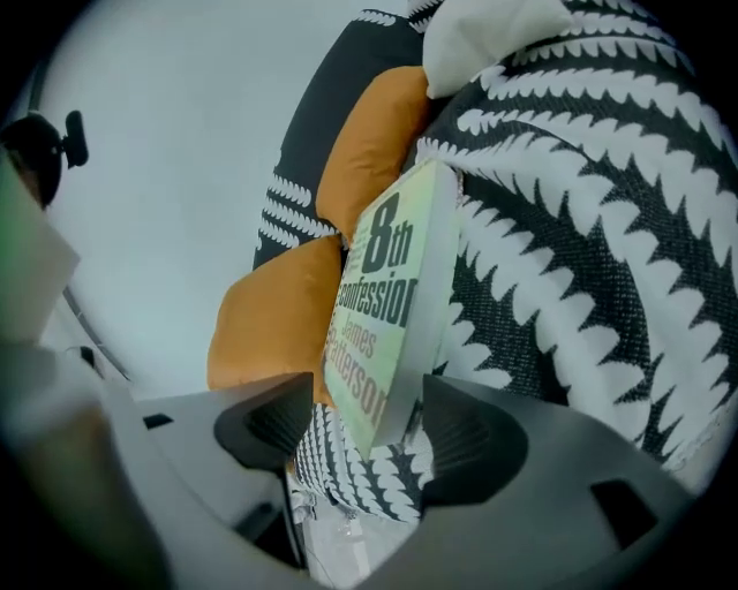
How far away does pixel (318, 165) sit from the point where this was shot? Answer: Roughly 36.4 cm
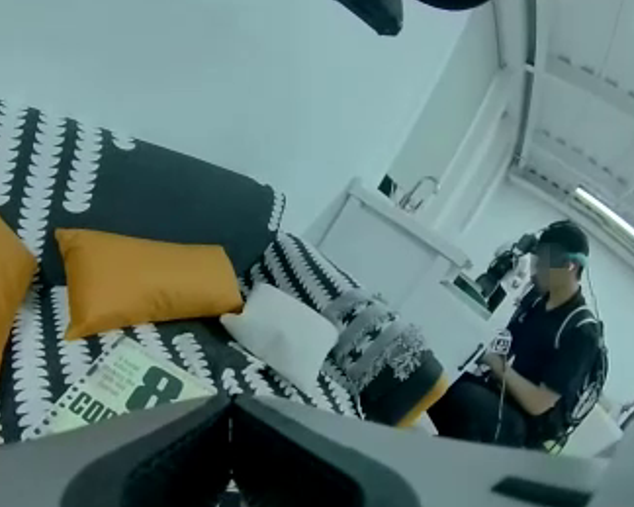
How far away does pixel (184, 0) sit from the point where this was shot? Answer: Roughly 40.6 cm
